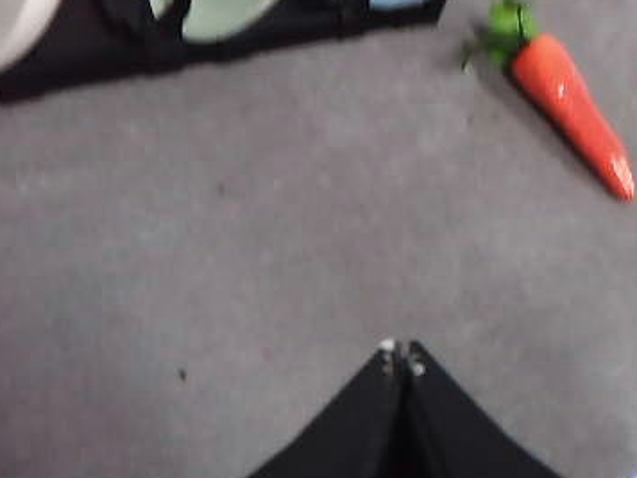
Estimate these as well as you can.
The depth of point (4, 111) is 483 millimetres.
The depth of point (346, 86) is 560 millimetres.
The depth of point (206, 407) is 404 millimetres.
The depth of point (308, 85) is 552 millimetres.
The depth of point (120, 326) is 420 millimetres.
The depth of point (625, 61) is 650 millimetres.
